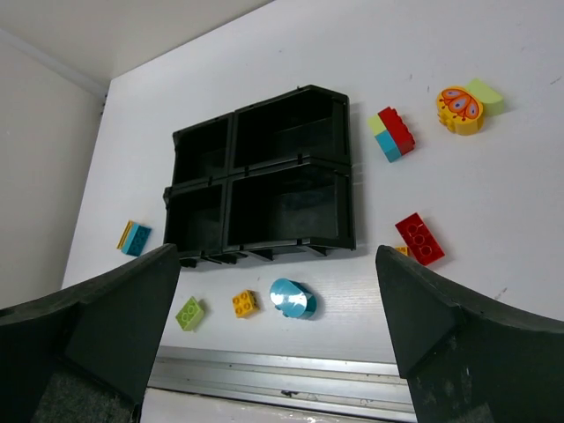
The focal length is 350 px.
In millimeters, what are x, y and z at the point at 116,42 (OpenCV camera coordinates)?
(-431, -415, 853)

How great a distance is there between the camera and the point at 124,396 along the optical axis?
102 mm

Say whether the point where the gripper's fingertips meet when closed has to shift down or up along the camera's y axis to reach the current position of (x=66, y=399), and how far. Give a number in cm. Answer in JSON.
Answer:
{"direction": "down", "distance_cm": 2.4}

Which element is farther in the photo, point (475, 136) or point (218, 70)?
point (218, 70)

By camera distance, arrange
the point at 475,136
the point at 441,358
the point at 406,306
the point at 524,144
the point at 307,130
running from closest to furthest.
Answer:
the point at 441,358
the point at 406,306
the point at 524,144
the point at 475,136
the point at 307,130

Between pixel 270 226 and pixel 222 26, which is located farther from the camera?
pixel 222 26

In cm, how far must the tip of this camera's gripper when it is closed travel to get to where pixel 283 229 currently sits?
39.6

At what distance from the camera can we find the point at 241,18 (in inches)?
30.05

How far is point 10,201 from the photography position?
2.582 ft

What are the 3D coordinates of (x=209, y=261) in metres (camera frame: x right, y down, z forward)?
(-0.130, 0.085, 0.559)

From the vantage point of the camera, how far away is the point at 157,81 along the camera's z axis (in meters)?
0.854

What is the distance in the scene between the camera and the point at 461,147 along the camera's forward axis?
449 mm

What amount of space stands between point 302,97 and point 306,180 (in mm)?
129

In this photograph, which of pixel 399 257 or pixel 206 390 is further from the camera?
pixel 206 390

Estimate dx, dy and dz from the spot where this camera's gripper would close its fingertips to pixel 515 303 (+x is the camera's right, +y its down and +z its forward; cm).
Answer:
(25.2, 8.4, 22.4)

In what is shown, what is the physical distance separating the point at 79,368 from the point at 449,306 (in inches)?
3.50

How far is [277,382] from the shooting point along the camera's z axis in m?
0.486

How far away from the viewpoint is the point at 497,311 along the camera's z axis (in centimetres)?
7.8

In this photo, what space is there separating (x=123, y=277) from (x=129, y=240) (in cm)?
63.6

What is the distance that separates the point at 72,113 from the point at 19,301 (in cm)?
50.2

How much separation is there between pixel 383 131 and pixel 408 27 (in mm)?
202

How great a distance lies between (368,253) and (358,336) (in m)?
0.108

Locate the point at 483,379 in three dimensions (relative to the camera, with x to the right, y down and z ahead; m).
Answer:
(0.038, 0.034, 0.068)

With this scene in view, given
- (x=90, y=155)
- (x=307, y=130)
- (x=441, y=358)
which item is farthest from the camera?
(x=90, y=155)

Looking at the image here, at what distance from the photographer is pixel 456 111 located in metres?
0.427

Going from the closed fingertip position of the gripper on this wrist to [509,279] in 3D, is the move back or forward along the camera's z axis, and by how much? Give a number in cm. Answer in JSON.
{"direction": "forward", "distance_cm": 23.3}

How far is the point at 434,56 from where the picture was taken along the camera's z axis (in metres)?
0.506
